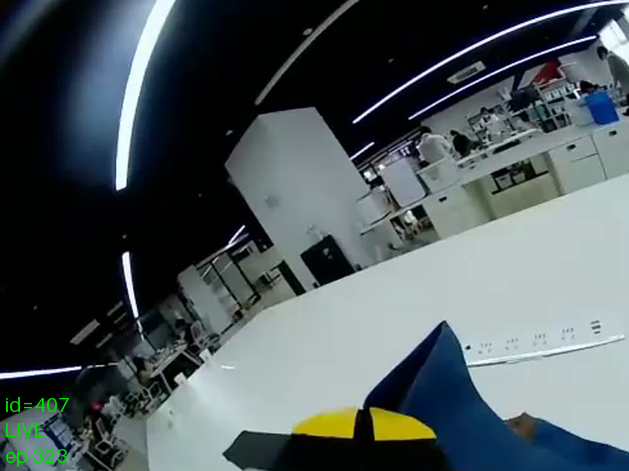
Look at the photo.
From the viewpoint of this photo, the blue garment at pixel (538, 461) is 4.2 inches away.
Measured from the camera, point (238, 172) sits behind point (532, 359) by 124.4 inches.
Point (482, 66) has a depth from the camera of 159.8 inches.
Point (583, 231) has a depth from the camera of 14.1 inches.
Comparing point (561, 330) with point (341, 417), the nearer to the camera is point (341, 417).
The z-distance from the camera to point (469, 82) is 178.0 inches.
